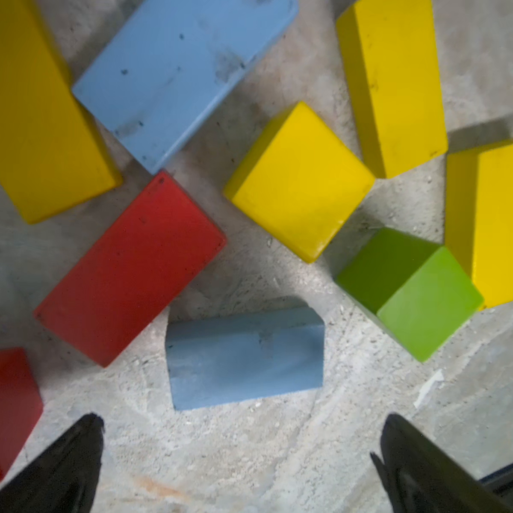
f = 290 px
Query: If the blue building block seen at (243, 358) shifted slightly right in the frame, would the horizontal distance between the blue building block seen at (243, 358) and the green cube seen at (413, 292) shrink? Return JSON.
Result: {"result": "yes"}
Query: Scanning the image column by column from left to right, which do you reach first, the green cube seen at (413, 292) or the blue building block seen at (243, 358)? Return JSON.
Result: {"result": "the blue building block"}
